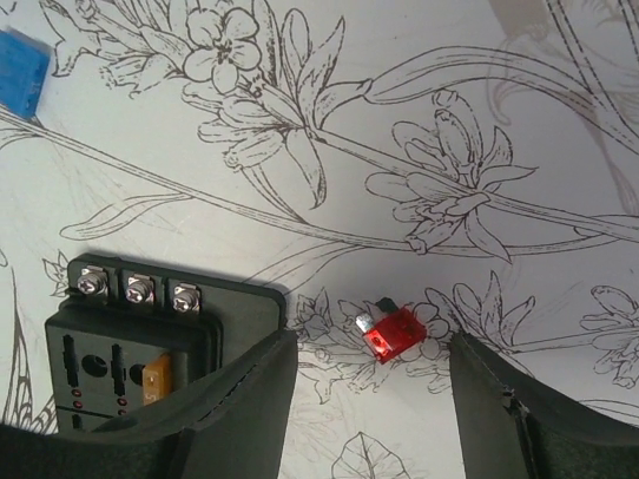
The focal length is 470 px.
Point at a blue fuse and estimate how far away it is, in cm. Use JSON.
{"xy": [24, 64], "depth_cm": 12.5}
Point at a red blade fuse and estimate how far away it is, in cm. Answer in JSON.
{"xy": [397, 330], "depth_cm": 14.9}
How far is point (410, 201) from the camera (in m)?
0.137
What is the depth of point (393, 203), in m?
0.137
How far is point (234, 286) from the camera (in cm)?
14.8
